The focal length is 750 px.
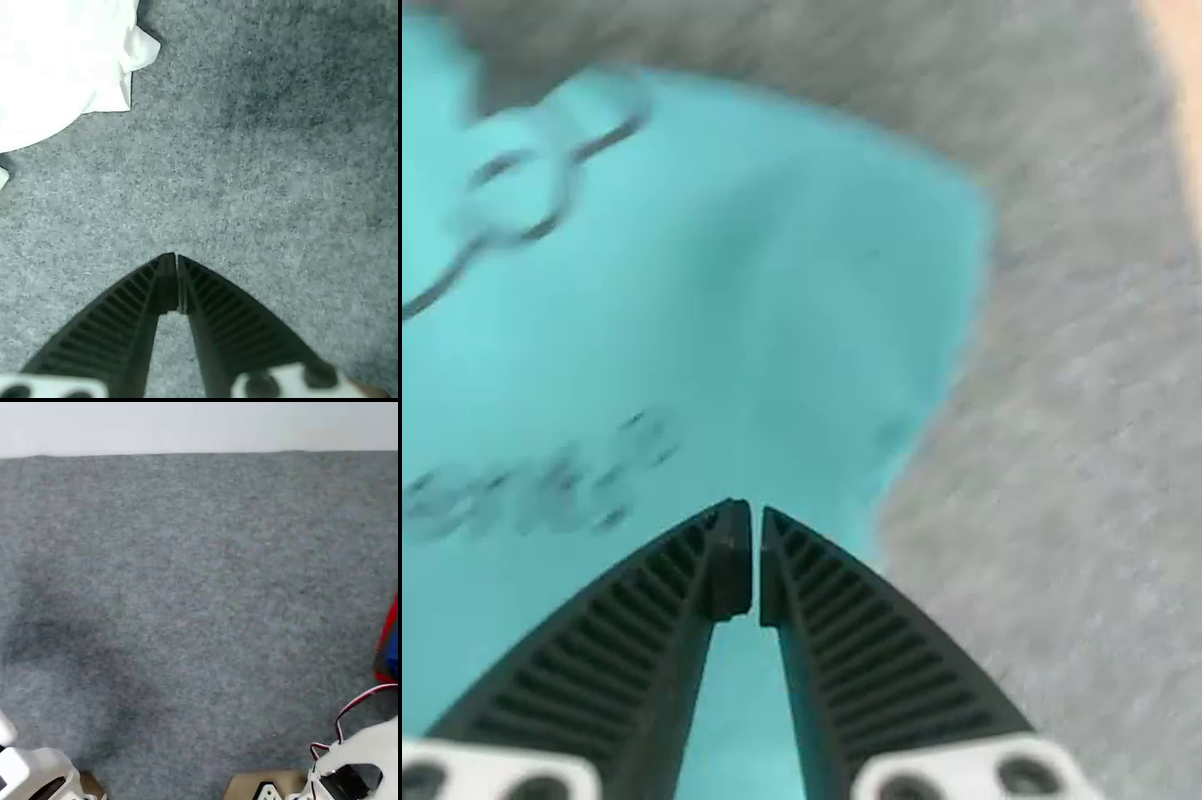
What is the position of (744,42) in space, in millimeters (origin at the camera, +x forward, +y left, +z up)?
(234, 18, 111)

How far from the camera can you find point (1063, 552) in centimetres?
27.5

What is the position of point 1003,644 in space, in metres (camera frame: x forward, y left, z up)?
(0.271, -0.073, -0.088)

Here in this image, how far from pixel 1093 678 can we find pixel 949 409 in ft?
0.390

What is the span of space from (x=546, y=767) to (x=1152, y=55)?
298 millimetres

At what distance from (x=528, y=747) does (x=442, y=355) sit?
0.107 m

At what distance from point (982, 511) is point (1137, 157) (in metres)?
0.140

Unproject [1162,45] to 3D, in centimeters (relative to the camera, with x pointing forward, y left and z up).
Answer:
(27.4, -13.1, 12.9)

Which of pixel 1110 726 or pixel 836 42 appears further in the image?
pixel 1110 726

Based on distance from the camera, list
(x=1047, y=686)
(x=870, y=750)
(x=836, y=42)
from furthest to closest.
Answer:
(x=1047, y=686), (x=836, y=42), (x=870, y=750)

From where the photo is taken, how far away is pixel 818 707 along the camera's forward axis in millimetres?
87

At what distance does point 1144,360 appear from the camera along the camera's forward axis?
27.8 centimetres

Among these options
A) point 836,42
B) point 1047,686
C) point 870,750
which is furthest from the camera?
point 1047,686

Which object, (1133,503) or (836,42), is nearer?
(836,42)

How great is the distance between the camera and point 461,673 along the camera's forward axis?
169mm

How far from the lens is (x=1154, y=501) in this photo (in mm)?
284

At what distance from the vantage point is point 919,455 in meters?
0.258

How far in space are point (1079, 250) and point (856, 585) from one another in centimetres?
20.0

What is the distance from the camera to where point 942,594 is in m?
0.264

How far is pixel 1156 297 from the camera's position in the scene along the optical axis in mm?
278

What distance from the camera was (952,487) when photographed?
262 millimetres

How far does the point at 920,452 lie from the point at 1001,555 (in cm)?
4.9
